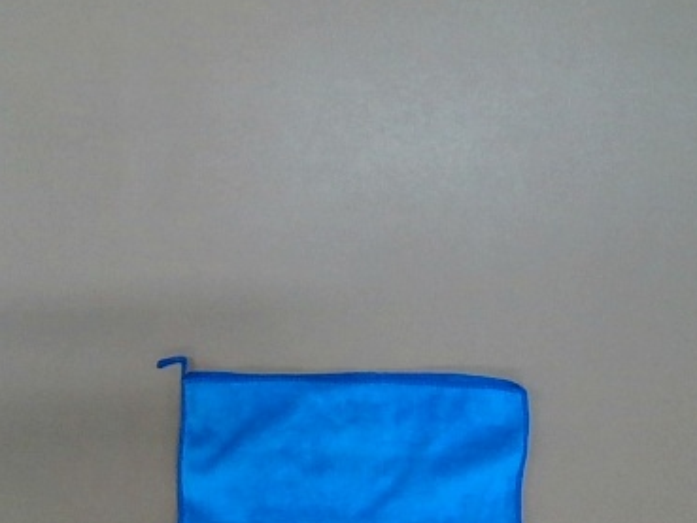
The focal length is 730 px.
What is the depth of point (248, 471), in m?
0.64
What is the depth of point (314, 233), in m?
0.61
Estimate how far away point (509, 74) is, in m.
0.59
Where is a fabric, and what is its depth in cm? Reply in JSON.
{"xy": [306, 455], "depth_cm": 63.6}
